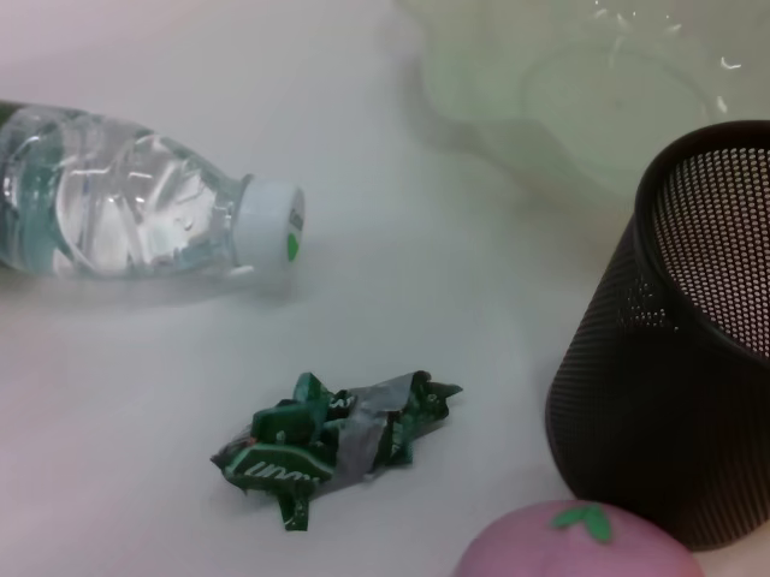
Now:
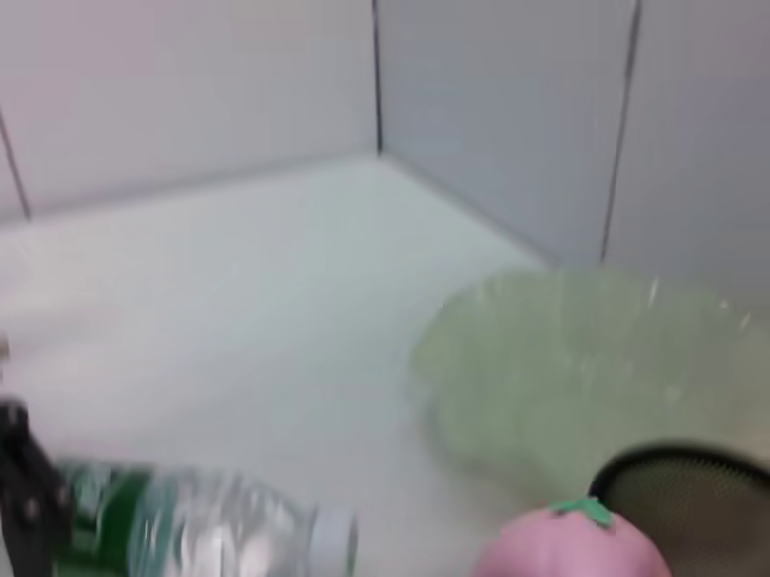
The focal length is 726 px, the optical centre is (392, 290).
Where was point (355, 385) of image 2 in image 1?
[318, 25]
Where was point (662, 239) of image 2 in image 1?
out of view
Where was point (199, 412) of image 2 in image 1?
[107, 40]
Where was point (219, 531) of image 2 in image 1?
[110, 192]
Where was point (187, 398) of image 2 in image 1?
[92, 20]
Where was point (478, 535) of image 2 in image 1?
[457, 226]
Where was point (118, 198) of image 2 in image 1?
out of view
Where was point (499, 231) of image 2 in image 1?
out of view
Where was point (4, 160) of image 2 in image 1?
out of view
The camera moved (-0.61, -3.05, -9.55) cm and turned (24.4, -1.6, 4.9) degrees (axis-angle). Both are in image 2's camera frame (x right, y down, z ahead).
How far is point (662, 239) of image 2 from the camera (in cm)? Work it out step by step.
In image 1: out of view, so can't triangulate
Depth ~ 52.0 cm
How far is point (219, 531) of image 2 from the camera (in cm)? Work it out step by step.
In image 1: (110, 192)
Lens distortion: small
Without the rotation = (110, 192) rotated by (-24.4, 1.6, -4.9) degrees = (128, 532)
Shift in x = 128 - 219 = -91 px
Pixels from centre = 128 - 392 = -264 px
Depth = (focal length * move right - pixels from centre * move ahead) / shift = (726 * (-0.61) - (-264) * (-9.55)) / (-91) = (-442.86 - 2521.2) / (-91) = -2964.06 / (-91) = 32.6 cm
